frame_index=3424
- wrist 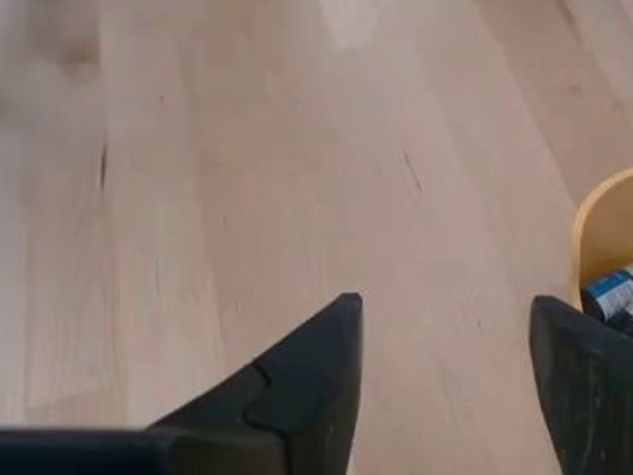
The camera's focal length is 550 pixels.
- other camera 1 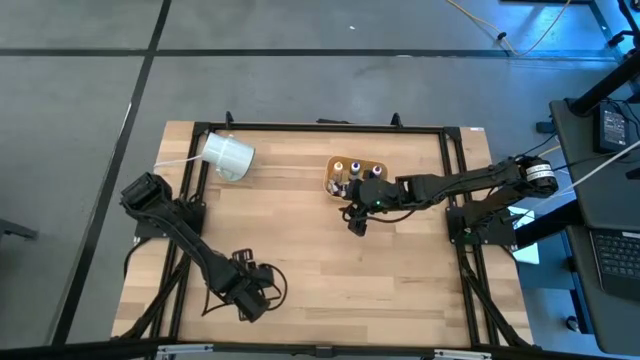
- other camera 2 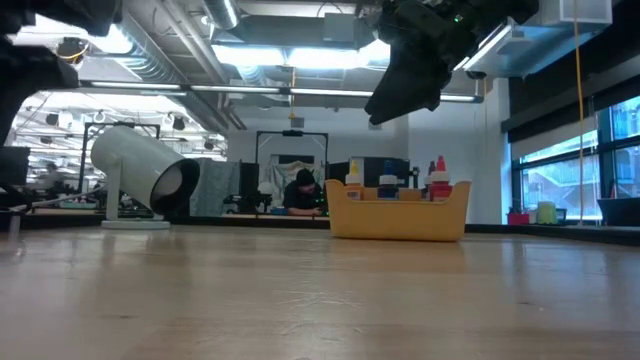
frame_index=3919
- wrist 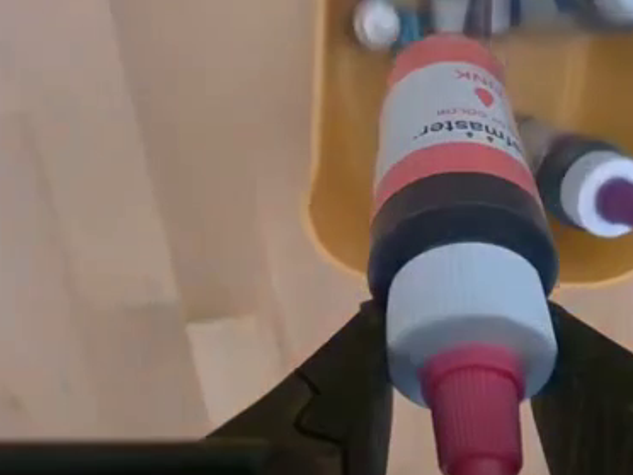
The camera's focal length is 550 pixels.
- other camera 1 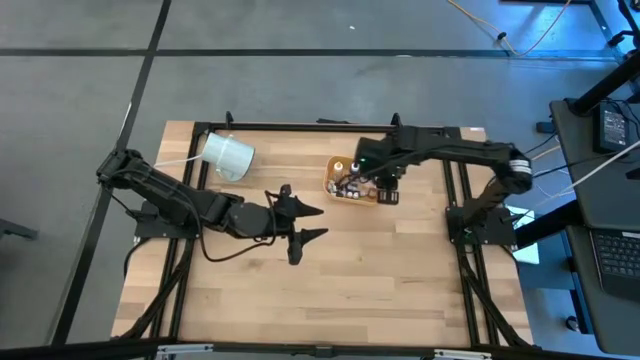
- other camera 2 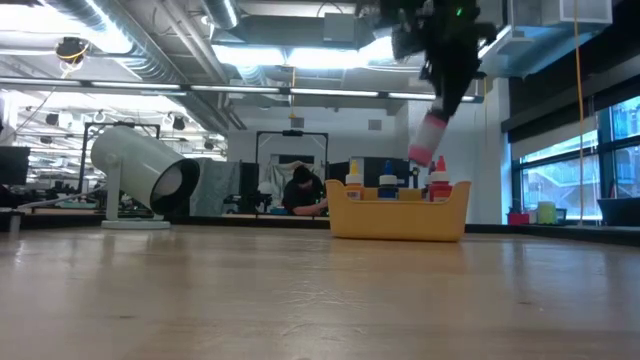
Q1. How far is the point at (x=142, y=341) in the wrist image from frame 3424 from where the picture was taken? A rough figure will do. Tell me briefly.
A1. Estimated at 28 cm.

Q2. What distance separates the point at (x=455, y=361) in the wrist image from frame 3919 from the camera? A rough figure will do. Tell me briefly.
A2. 7 cm or so.

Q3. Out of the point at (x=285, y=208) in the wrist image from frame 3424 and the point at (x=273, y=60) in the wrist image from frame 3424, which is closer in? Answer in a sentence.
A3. Pretty sure it's the point at (x=285, y=208) in the wrist image from frame 3424.

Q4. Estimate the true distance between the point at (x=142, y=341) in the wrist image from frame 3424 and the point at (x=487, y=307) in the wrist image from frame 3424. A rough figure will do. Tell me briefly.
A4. Around 17 cm, point to point.

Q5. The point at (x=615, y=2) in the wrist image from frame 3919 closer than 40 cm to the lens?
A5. Yes.

